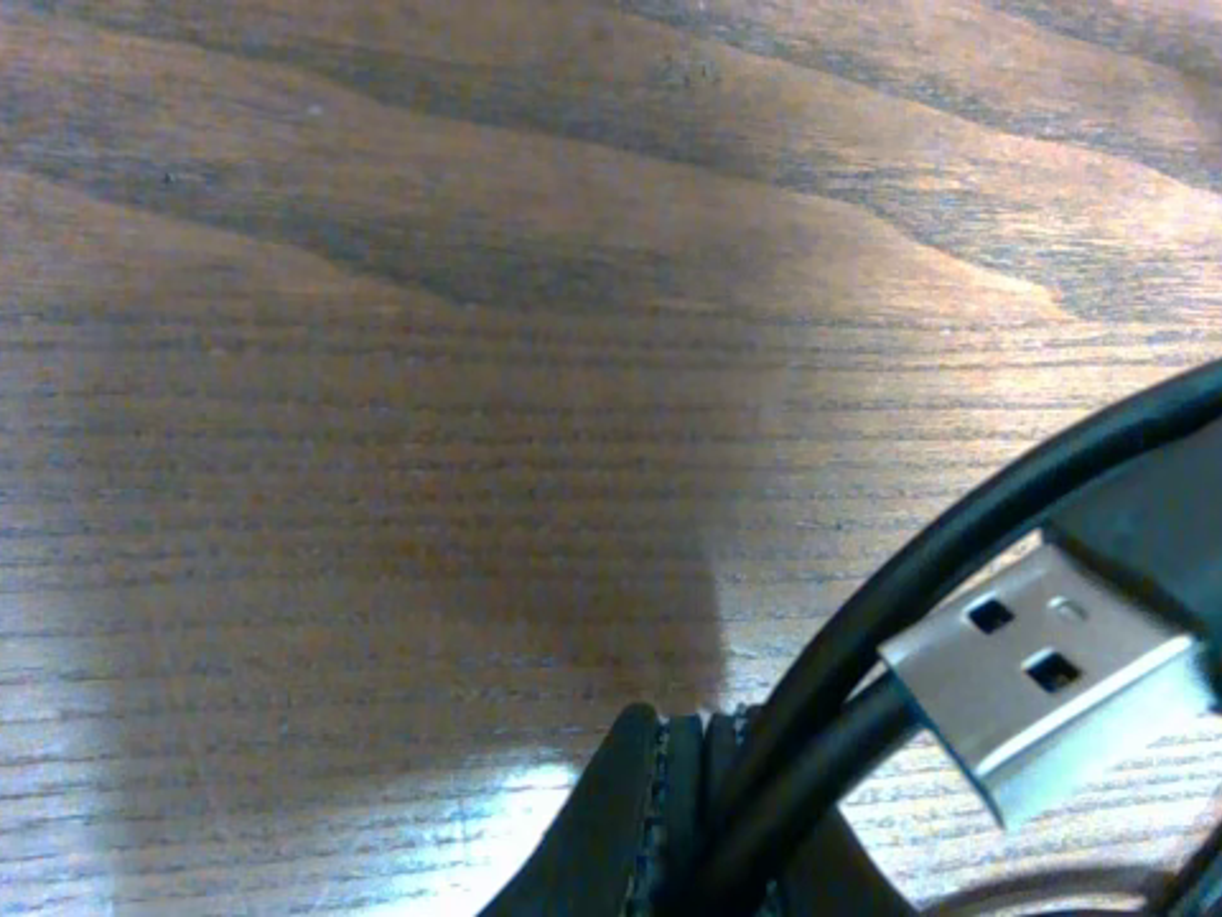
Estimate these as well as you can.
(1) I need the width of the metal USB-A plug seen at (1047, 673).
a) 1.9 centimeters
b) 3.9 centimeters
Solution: a
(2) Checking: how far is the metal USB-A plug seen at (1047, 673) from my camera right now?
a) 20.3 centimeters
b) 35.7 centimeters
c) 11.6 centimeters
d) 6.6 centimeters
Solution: d
